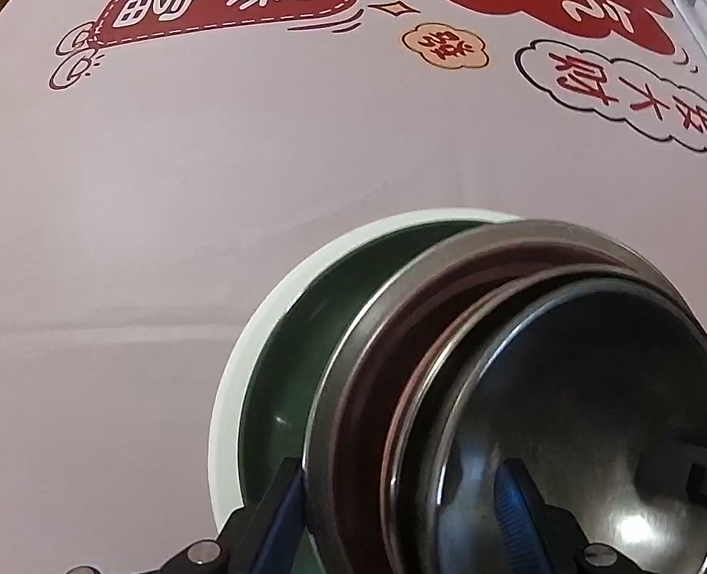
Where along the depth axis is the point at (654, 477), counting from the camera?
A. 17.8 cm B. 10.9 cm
B
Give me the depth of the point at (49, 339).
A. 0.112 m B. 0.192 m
B
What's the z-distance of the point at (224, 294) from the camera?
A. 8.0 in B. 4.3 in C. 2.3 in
A
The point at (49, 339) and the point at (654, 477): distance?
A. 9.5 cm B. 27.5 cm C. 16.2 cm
B
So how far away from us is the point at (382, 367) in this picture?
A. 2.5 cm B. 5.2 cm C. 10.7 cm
C
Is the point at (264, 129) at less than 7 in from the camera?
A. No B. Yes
A
